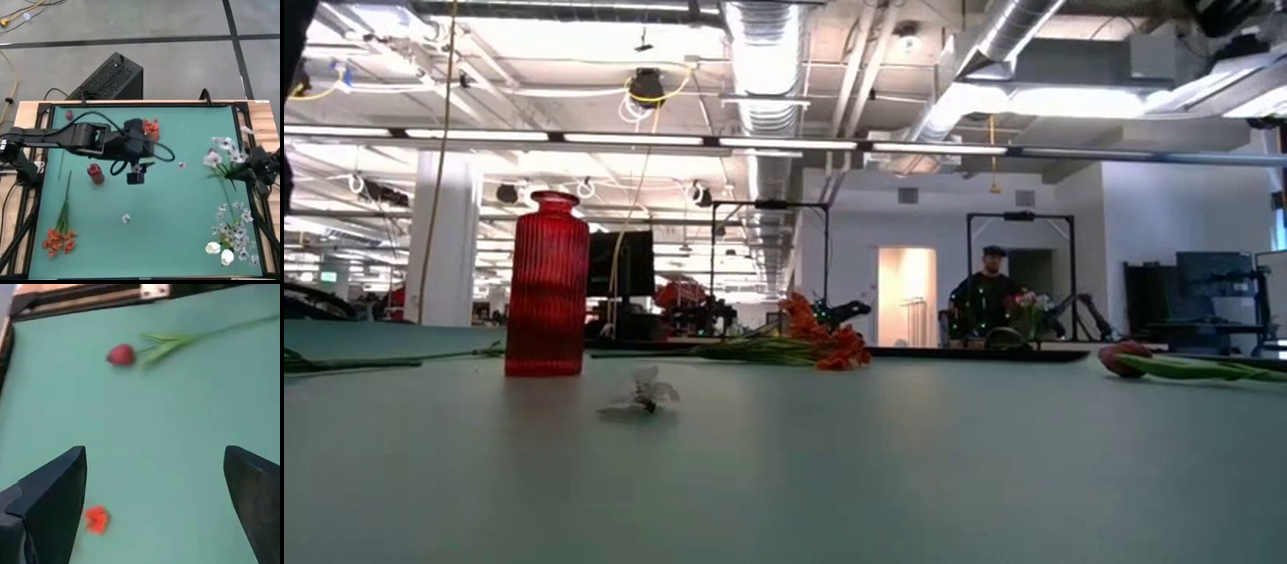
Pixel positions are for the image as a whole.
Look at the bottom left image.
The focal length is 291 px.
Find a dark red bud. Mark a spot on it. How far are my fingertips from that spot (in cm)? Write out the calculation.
Where the fingertips would meet: pixel (156, 460), depth: about 11.0 cm
Dark red bud: pixel (121, 356), depth: about 49.6 cm
Forward = object depth - fingertip depth = 49.6 - 11.0 = 38.6 cm
Right of the fingertips: about -2.4 cm
Down from the fingertips: about -11.2 cm
Straight-line distance = sqrt(forward^2 + right^2 + down^2) = sqrt(38.6^2 + (-2.4)^2 + (-11.2)^2) = 40.3 cm
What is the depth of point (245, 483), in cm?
9.0
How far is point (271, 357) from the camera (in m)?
0.449
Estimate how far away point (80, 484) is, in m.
0.096
